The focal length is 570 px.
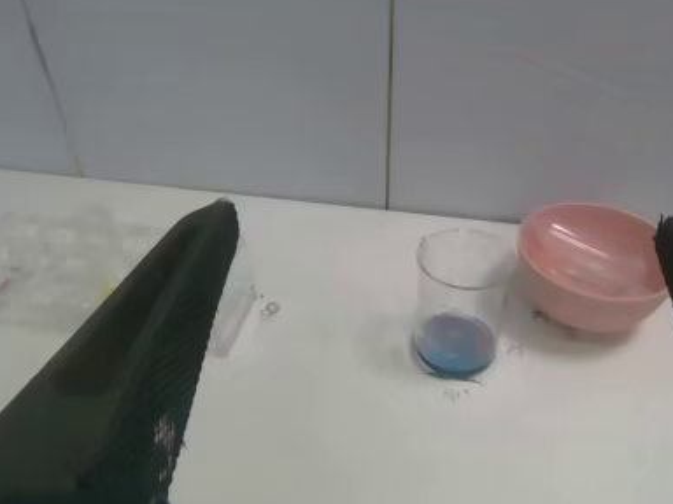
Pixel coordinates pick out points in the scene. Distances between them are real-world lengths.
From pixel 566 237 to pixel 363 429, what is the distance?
0.29m

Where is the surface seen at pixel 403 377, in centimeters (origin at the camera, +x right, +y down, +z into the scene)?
(5.9, 10.7, 48.4)

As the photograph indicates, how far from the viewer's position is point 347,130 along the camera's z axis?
0.64 meters

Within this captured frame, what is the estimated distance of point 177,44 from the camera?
24.63 inches

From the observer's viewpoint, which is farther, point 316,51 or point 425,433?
point 316,51

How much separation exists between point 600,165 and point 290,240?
35.0 cm

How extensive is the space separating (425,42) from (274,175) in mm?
245

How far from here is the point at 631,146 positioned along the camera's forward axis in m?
0.57

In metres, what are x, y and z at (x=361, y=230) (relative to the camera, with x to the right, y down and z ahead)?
(0.031, -0.025, 0.658)

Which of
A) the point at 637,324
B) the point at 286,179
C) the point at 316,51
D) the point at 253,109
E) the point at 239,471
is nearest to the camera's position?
the point at 239,471

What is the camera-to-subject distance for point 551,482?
39.8cm

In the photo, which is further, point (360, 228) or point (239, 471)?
point (360, 228)

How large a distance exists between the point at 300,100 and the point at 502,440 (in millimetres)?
407

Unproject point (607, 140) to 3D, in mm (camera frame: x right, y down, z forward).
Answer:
(285, -117, 570)

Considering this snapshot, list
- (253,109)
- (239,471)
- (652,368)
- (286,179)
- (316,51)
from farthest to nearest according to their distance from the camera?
(286,179) → (253,109) → (316,51) → (652,368) → (239,471)

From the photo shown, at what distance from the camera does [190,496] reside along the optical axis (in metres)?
0.41

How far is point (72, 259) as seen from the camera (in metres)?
0.59

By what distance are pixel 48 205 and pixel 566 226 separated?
610 mm

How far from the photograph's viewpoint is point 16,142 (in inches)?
30.08

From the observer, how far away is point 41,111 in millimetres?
724

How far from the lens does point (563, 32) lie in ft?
1.70

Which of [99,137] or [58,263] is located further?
[99,137]

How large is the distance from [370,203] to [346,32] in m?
0.20
